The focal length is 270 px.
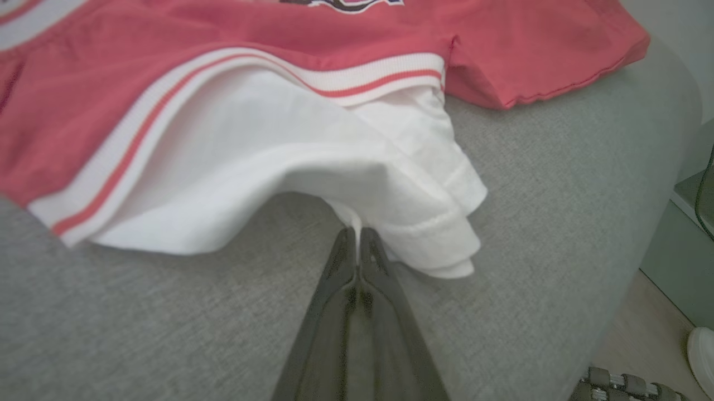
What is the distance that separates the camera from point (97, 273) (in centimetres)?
7.2

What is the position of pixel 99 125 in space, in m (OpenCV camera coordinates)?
(-0.075, -0.025, 0.075)

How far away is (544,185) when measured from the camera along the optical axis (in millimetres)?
138

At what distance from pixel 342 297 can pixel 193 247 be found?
0.143ft

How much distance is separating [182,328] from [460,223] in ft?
0.291

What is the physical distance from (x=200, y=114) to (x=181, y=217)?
3.1 centimetres

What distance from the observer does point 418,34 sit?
0.382 ft

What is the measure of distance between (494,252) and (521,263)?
0.015 meters

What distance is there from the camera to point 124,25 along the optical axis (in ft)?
0.312

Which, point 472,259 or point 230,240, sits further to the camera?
point 472,259

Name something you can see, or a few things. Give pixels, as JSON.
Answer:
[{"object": "white shoe", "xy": [702, 351]}]

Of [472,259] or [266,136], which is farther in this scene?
[472,259]

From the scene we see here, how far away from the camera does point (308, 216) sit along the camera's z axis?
9.5 cm

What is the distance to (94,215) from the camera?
2.85 inches

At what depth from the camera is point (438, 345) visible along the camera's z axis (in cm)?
9.3

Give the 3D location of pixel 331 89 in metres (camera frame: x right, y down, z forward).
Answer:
(-0.010, -0.049, 0.108)

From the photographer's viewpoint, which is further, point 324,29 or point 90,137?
point 324,29

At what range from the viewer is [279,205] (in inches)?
3.67
